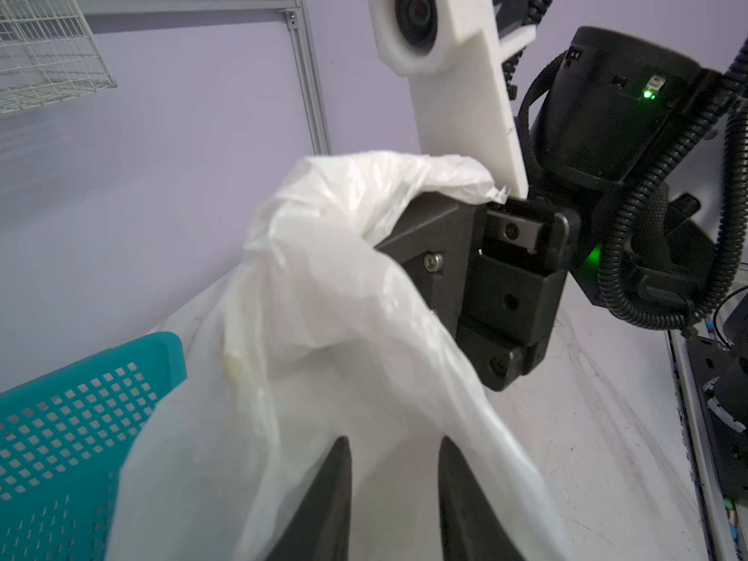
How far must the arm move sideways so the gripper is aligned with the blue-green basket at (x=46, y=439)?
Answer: 34.7 cm left
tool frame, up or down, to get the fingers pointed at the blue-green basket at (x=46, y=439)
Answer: down
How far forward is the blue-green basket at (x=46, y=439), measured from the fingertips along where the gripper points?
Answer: 15.5 cm
